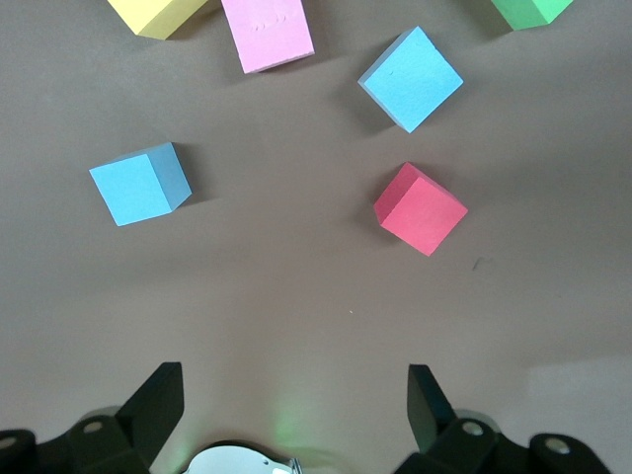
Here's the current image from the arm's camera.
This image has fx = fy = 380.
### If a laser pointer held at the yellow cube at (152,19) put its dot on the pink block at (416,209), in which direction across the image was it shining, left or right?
Right.

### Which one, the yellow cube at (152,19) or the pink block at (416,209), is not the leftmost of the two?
The pink block.

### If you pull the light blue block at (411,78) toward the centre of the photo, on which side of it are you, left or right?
Left.

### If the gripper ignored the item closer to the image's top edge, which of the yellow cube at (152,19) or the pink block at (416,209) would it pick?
The pink block.

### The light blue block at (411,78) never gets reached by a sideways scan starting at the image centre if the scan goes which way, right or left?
Left.

